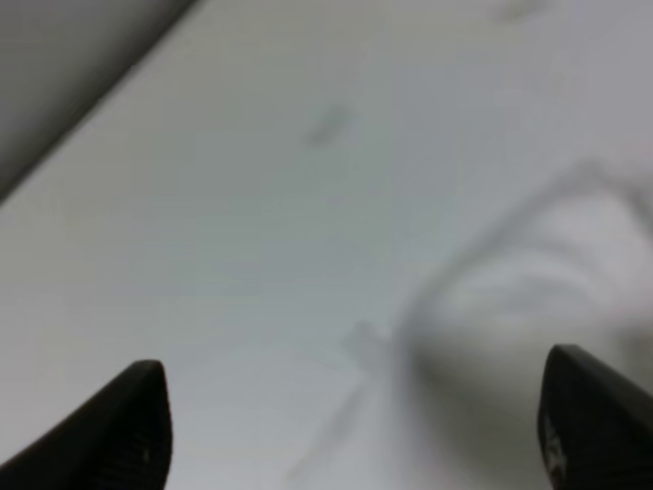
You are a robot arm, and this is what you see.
How far does the spot at pixel column 288, row 239 lie from the point of view of this shot? Tell me briefly.
Answer:
Estimated at 299 millimetres.
dist the spot at pixel column 288, row 239 to the spot at pixel column 313, row 91? Answer in a sentence.
Answer:
The distance is about 84 millimetres.
How far does the spot at pixel column 631, row 22 lie from the point of view of this shot? Tell me briefly.
Answer:
Roughly 314 millimetres.
The spot at pixel column 459, row 286 or the spot at pixel column 313, row 91: which one is nearer the camera? Answer in a sentence.
Answer:
It looks like the spot at pixel column 459, row 286 is nearer.
Figure out whether the spot at pixel column 360, row 440 or the spot at pixel column 215, row 109 is nearer the camera. Answer in a sentence.
Answer:
The spot at pixel column 360, row 440 is nearer.
What's the distance from my viewpoint to the spot at pixel column 645, row 98? Tell me briefly.
Answer:
298 millimetres.
